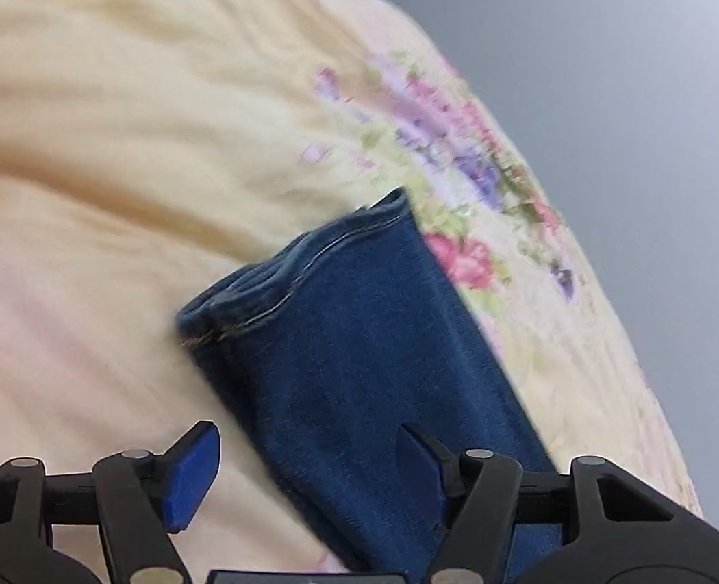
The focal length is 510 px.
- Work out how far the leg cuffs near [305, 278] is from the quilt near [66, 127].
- Approximately 0.116 metres
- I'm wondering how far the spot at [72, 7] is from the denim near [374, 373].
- Approximately 0.230 metres
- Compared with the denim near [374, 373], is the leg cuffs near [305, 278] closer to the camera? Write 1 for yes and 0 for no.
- 1
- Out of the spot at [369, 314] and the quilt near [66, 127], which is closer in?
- The quilt near [66, 127]
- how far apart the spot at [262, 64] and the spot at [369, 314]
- Approximately 0.184 metres
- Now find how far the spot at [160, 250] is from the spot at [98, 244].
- Approximately 0.025 metres
